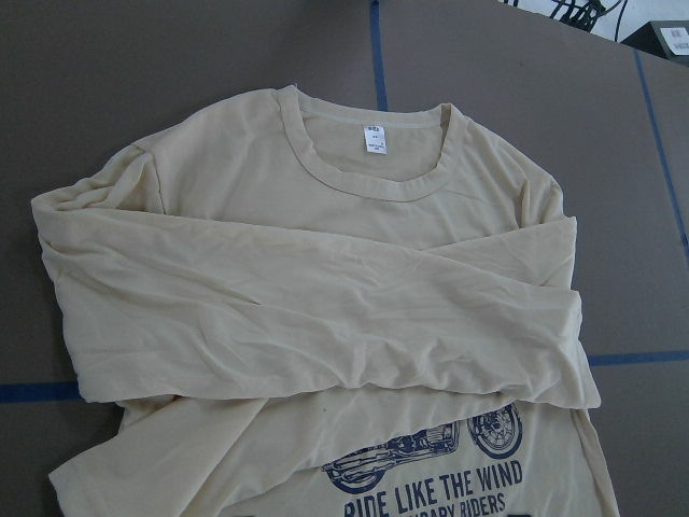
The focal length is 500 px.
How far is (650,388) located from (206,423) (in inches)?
17.02

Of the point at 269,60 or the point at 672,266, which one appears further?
the point at 672,266

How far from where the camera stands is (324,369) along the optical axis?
0.35m

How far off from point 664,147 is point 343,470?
57.4cm

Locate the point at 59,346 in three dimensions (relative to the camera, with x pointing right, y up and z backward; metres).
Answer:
(-0.165, -0.049, -0.290)

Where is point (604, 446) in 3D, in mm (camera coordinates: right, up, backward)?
(232, -166, -447)

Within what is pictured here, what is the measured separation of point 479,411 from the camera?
1.288ft

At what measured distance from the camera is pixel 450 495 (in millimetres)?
367

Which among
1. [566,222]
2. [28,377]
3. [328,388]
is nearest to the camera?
[28,377]

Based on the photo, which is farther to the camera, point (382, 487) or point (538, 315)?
point (538, 315)

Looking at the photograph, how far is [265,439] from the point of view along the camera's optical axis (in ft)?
1.05

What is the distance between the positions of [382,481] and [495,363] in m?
0.13

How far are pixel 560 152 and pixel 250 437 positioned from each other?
0.43 metres

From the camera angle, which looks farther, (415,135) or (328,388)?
(415,135)

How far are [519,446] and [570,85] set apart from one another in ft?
1.35

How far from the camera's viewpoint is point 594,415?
453 millimetres

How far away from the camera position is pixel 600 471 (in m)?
0.43

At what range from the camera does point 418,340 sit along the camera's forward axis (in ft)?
1.27

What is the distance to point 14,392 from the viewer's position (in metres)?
0.28

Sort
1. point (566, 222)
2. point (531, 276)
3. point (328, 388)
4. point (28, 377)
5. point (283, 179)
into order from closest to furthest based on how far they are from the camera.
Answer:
point (28, 377) → point (328, 388) → point (283, 179) → point (531, 276) → point (566, 222)

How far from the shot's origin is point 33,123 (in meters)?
0.32

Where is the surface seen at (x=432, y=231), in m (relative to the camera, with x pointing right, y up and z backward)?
(0.075, 0.026, -0.431)

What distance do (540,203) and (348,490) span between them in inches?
12.61
